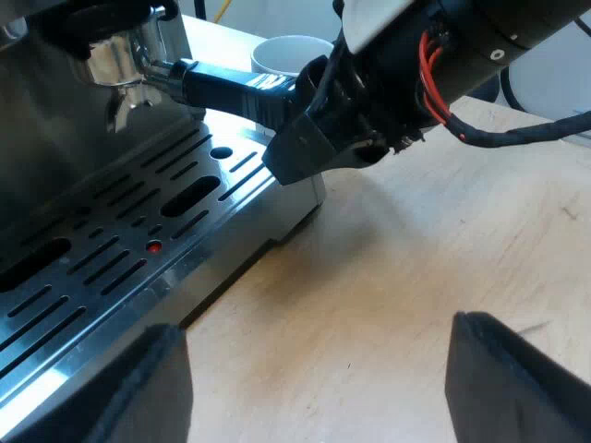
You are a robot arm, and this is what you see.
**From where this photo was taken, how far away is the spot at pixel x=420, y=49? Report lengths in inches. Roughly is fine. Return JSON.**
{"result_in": 9}

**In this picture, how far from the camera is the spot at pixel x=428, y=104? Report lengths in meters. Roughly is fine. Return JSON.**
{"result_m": 0.25}

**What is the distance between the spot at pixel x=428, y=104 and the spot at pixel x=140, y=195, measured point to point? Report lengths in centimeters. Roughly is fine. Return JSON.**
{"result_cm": 24}

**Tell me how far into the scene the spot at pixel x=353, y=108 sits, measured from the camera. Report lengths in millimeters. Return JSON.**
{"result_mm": 260}

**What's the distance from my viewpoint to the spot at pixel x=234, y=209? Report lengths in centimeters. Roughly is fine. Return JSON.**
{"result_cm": 40}

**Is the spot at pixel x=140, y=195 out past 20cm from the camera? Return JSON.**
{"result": true}

